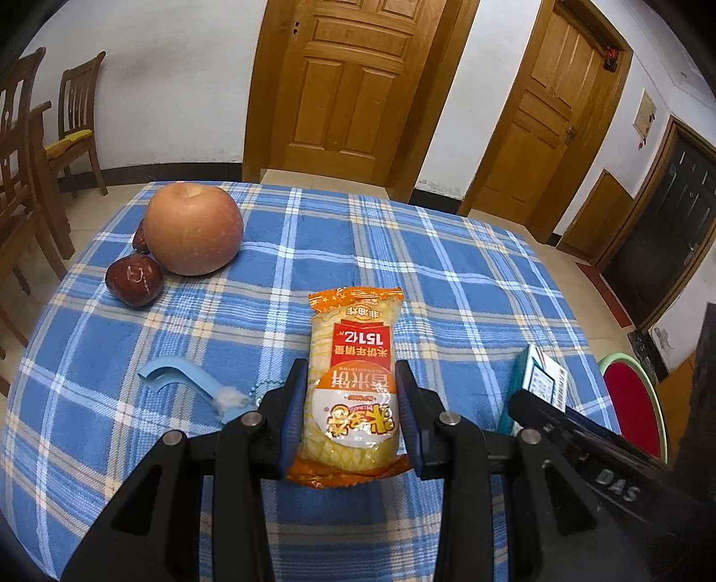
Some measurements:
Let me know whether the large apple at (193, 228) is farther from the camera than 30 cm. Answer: no
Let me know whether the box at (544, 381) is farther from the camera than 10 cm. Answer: yes
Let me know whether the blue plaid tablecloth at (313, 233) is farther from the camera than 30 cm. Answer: no
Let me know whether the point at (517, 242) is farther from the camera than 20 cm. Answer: yes
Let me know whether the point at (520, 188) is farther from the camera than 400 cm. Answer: no
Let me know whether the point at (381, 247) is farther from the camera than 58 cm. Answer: no
